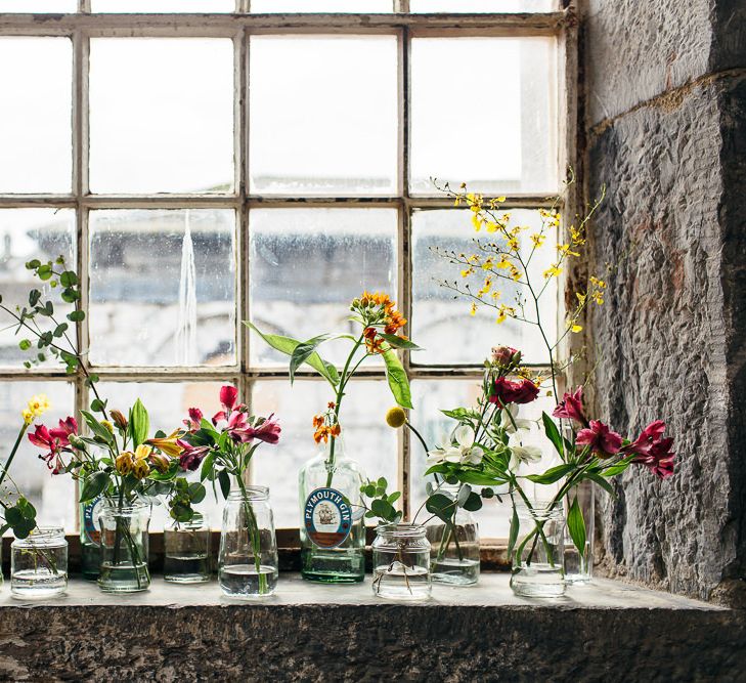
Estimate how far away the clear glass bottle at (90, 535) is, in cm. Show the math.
Endpoints: (91, 502), (93, 580)
Real size ≈ 12.7 cm
Size in pixels = sqrt((93 - 91)^2 + (580 - 502)^2) = 78 px
Focal length ≈ 900 px
Distance = focal length * real size / size in pixels = 900 * 12.7 / 78 = 146.5 cm
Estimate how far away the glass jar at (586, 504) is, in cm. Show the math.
Endpoints: (581, 483), (580, 581)
Real size ≈ 15.8 cm
Size in pixels = sqrt((581 - 580)^2 + (581 - 483)^2) = 98 px
Distance = focal length * real size / size in pixels = 900 * 15.8 / 98 = 145.1 cm
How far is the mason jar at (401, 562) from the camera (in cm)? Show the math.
Endpoints: (401, 523), (401, 600)
Real size ≈ 11.6 cm
Size in pixels = 600 - 523 = 77 px
Distance = focal length * real size / size in pixels = 900 * 11.6 / 77 = 135.6 cm
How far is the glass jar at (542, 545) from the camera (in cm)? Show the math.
Endpoints: (537, 507), (540, 599)
Real size ≈ 13.9 cm
Size in pixels = sqrt((540 - 537)^2 + (599 - 507)^2) = 92 px
Distance = focal length * real size / size in pixels = 900 * 13.9 / 92 = 136.0 cm
